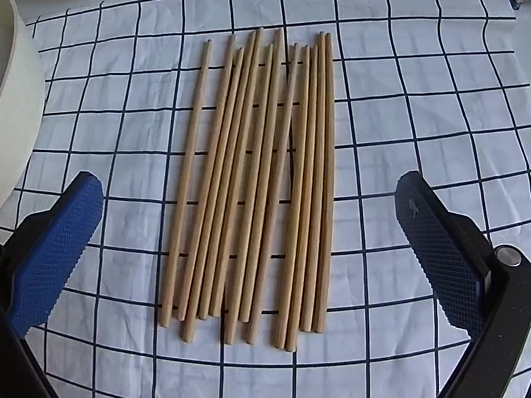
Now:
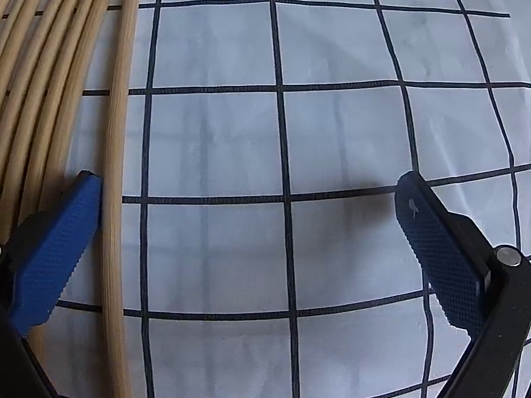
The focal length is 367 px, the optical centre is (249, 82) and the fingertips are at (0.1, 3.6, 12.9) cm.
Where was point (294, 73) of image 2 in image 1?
[420, 133]
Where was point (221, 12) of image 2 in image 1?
[383, 102]
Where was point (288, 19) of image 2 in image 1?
[414, 104]
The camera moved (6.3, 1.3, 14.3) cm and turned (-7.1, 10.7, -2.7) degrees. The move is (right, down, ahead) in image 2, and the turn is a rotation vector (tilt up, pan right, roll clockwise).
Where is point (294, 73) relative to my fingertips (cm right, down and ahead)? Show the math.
In image 1: (420, 133)
Lens distortion: too large to triangulate
Depth ≈ 13.5 cm
Right of the camera = (x − centre x) × depth / focal length = (294 − 249) × 13.5 / 367 = 1.7 cm
Down from the camera = (y − centre y) × depth / focal length = (73 − 82) × 13.5 / 367 = -0.3 cm
From the fingertips = (right, down, depth) − fingertips = (1.7, -0.3, 13.5) − (0.1, 3.6, 12.9) = (1.6, -3.9, 0.6) cm
Between the fingers? no
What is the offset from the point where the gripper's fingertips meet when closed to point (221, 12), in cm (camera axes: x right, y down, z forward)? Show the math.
In image 1: (383, 102)
Lens distortion: too large to triangulate
Depth ≈ 14.6 cm
Right of the camera = (x − centre x) × depth / focal length = (221 − 249) × 14.6 / 367 = -1.1 cm
Down from the camera = (y − centre y) × depth / focal length = (12 − 82) × 14.6 / 367 = -2.8 cm
From the fingertips = (right, down, depth) − fingertips = (-1.1, -2.8, 14.6) − (0.1, 3.6, 12.9) = (-1.2, -6.4, 1.7) cm
Between the fingers? no
